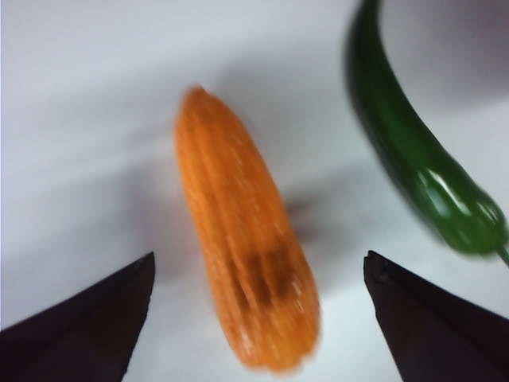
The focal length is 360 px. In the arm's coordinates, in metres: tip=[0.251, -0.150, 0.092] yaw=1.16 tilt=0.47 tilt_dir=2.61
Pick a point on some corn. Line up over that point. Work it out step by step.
Corn: pixel (243, 239)
Going straight down, the gripper lands at: (257, 260)
Gap right in the picture: about -0.006 m
Gap up in the picture: about 0.009 m
Picture right, in the arm's axes = (cos(yaw), sin(yaw)) = (cos(1.16), sin(1.16)) = (0.399, 0.917)
Picture up, in the arm's axes = (-sin(yaw), cos(yaw)) = (-0.917, 0.399)
Move = gap right * picture right + gap up * picture up = -0.006 * (0.399, 0.917) + 0.009 * (-0.917, 0.399) = (-0.011, -0.002) m
Target = tip + move = (0.251, -0.150) + (-0.011, -0.002) = (0.240, -0.152) m
Distance to move = sqrt((-0.011)^2 + (-0.002)^2) = 0.011 m
Lined up before moving (within 0.02 m)? 0.011 < 0.02, so yes
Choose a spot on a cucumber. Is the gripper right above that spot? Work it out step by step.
Cucumber: pixel (413, 150)
Going straight down, the gripper lands at: (257, 260)
Gap right in the picture: about 0.079 m
Gap up in the picture: about 0.052 m
Picture right, in the arm's axes = (cos(yaw), sin(yaw)) = (cos(1.16), sin(1.16)) = (0.399, 0.917)
Picture up, in the arm's axes = (-sin(yaw), cos(yaw)) = (-0.917, 0.399)
Move = gap right * picture right + gap up * picture up = 0.079 * (0.399, 0.917) + 0.052 * (-0.917, 0.399) = (-0.016, 0.093) m
Target = tip + move = (0.251, -0.150) + (-0.016, 0.093) = (0.235, -0.057) m
Distance to move = sqrt((-0.016)^2 + 0.093^2) = 0.094 m
Lined up (within 0.02 m)? 0.094 >= 0.02, so no
